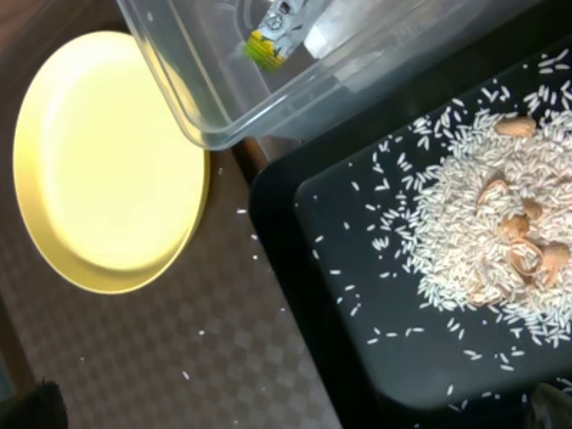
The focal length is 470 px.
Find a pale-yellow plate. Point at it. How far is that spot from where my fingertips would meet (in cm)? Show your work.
Where the fingertips would meet: at (287, 424), depth ≈ 9.5 cm
Pale-yellow plate: at (109, 167), depth ≈ 35.1 cm
Forward = object depth - fingertip depth = 35.1 - 9.5 = 25.6 cm
Right of the fingertips ≈ -13.5 cm
Down from the fingertips ≈ -10.0 cm
Straight-line distance = √(forward² + right² + down²) = √(25.6² + (-13.5)² + (-10.0)²) = 30.6 cm
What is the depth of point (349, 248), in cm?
28.1
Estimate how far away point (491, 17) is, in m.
0.21
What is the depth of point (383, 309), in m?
0.28
